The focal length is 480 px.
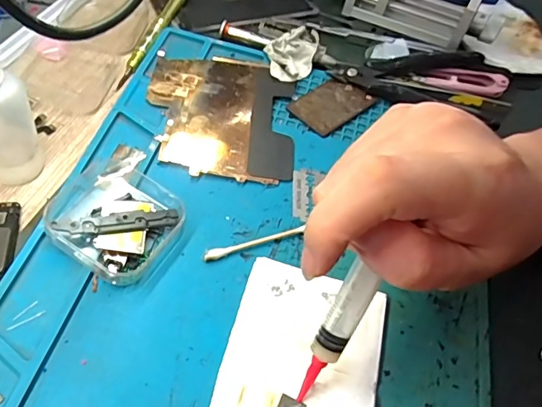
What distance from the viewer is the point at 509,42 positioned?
0.44 metres

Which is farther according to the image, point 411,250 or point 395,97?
point 395,97

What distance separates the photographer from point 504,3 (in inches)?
18.82

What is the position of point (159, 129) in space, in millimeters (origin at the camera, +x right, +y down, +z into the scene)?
(-75, -49, 312)

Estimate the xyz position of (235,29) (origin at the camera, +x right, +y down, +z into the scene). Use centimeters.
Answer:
(-3.1, -13.6, 38.8)

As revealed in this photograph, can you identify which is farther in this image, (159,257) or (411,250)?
(159,257)

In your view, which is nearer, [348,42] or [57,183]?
[57,183]

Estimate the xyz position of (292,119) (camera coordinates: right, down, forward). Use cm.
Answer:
(1.3, -5.8, 34.7)

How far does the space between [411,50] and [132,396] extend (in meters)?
0.34

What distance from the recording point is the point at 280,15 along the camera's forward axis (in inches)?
16.73

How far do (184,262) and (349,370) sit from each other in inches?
3.96

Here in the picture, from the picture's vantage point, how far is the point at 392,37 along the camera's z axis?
41.8 centimetres

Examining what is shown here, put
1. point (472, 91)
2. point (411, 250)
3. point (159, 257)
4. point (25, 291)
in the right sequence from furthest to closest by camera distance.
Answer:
point (472, 91) > point (159, 257) > point (25, 291) > point (411, 250)

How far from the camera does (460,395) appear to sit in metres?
0.24

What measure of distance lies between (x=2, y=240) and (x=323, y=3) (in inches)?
13.68

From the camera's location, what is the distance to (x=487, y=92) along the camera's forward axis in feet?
1.30

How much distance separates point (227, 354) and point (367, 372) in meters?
0.07

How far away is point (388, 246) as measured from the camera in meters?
0.18

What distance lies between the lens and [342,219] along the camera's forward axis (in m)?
0.16

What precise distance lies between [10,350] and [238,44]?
0.28 m

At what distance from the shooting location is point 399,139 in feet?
0.65

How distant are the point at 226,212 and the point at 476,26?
26.8 centimetres

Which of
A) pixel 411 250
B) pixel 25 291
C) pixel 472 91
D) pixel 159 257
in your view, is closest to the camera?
pixel 411 250
